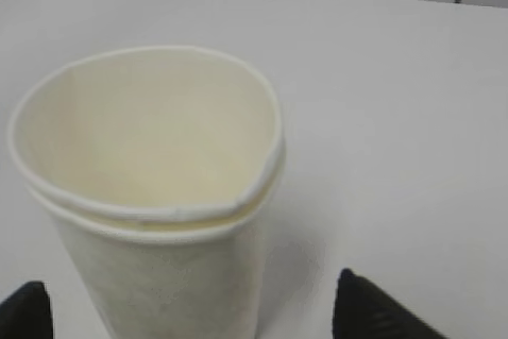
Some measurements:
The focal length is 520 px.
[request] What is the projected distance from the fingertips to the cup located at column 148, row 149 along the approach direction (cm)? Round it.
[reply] 7
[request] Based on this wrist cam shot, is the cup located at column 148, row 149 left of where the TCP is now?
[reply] yes
